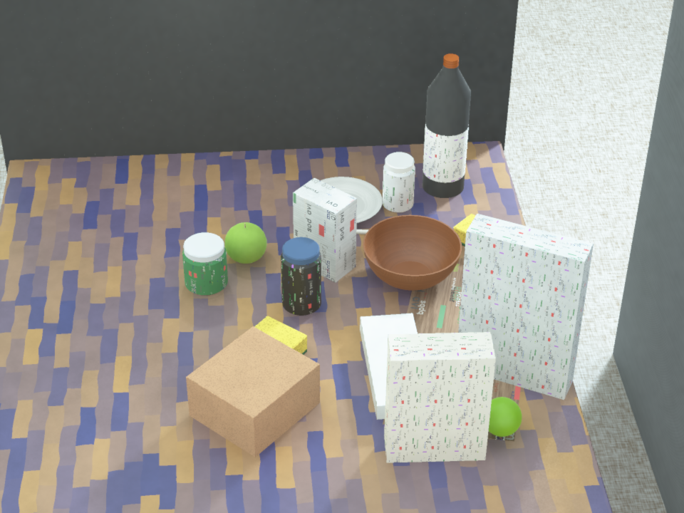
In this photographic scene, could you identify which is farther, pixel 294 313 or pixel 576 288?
pixel 294 313

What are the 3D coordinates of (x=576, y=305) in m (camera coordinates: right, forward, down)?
(0.388, 2.312, 0.081)

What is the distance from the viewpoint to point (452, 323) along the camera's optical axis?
260.6cm

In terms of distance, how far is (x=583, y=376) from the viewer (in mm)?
3479

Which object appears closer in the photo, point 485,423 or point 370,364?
point 485,423

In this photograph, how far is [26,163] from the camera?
9.852 feet

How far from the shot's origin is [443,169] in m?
2.870

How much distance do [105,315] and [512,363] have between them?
76.4 cm

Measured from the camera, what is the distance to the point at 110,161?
3.011 metres

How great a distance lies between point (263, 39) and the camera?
287.8 centimetres

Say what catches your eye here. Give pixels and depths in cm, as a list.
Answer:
- ball [504, 417]: 233.5 cm
- jar [204, 263]: 261.2 cm

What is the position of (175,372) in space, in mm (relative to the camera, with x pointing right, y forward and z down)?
(-297, 2498, 207)

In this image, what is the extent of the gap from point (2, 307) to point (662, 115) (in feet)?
4.760

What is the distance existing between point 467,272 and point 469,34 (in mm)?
732

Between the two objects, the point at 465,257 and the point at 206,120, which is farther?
the point at 206,120

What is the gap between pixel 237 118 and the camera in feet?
9.817

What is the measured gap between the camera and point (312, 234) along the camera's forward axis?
2667 mm

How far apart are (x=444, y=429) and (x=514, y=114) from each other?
7.492 feet
